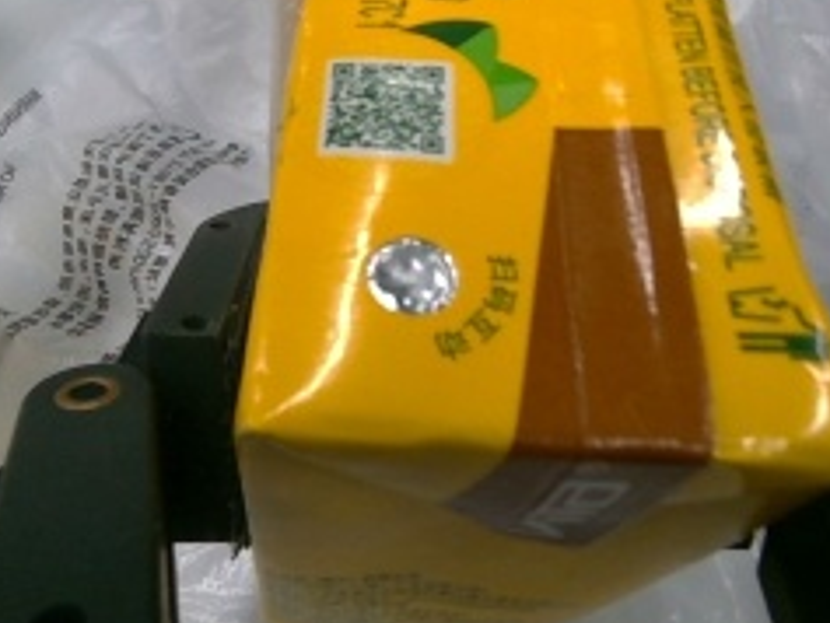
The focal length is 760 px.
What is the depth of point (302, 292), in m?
0.062
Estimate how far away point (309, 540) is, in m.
0.075
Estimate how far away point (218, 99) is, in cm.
19.5
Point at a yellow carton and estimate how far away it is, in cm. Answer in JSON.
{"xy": [551, 393], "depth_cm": 5.9}
